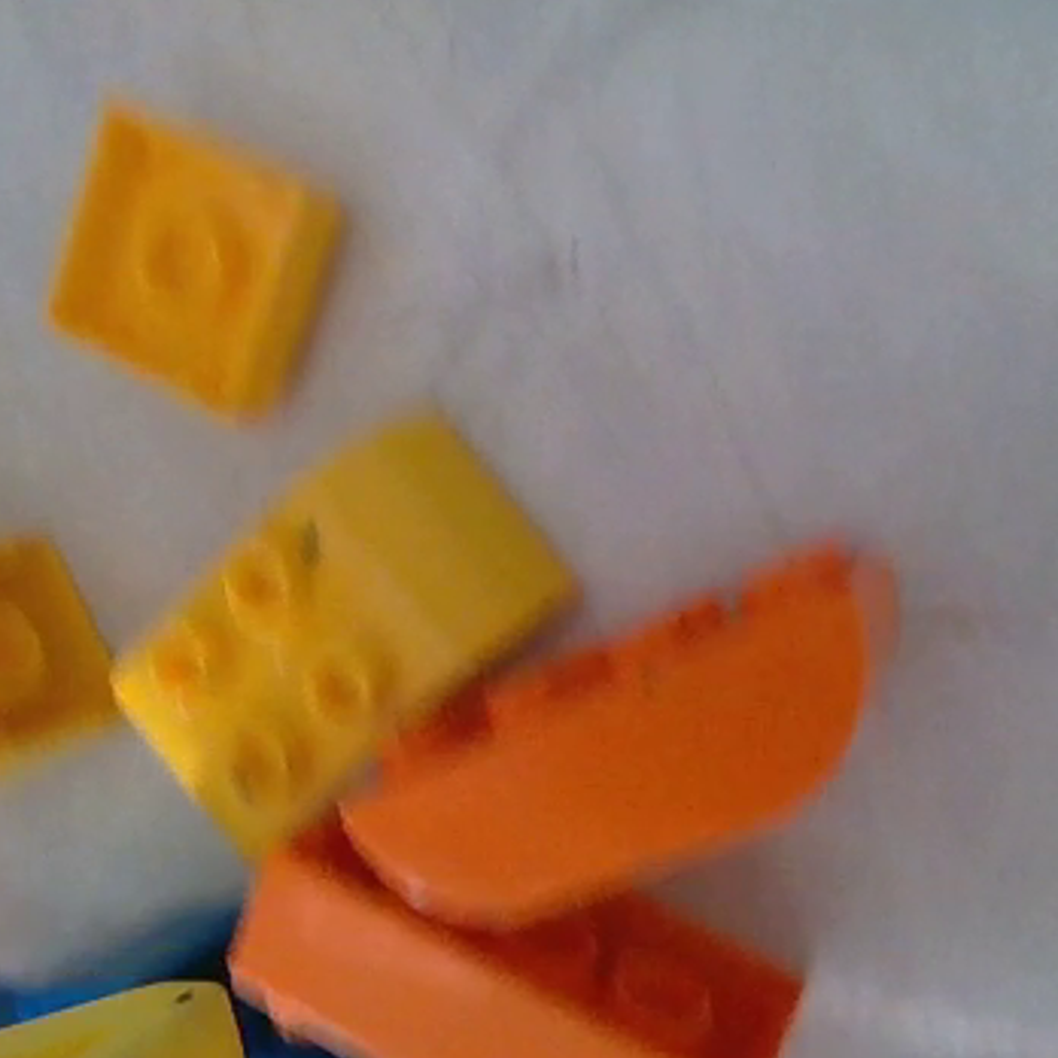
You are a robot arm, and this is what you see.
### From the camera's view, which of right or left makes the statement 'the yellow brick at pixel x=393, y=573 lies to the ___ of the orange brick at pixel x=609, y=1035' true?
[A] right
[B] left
B

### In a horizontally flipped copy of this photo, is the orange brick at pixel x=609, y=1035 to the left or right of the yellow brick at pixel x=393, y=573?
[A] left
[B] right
A

